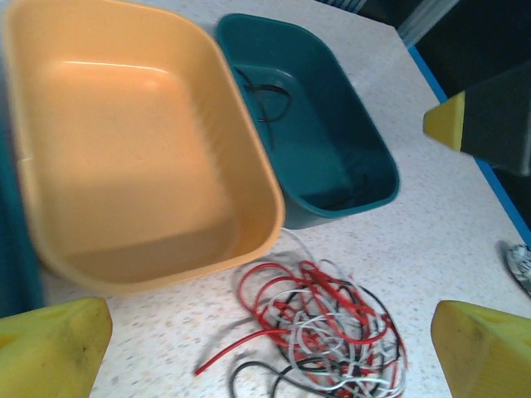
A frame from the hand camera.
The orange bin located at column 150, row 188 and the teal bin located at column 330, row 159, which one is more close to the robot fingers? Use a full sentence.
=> Of the orange bin located at column 150, row 188 and the teal bin located at column 330, row 159, the one with less distance to the fingertips is the orange bin.
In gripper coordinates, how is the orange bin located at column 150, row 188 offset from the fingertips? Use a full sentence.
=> The TCP reaches the orange bin located at column 150, row 188 after a tool-frame translation of 4.0 inches to the left, 1.8 inches down and 7.1 inches forward.
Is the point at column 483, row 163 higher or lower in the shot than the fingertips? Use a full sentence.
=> The point at column 483, row 163 is higher in the shot.
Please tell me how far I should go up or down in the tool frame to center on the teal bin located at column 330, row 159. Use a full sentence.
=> In the gripper's own frame, the vertical correction needed to align with the teal bin located at column 330, row 159 is 2.6 inches down.
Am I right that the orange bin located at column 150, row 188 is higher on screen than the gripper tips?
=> Yes.
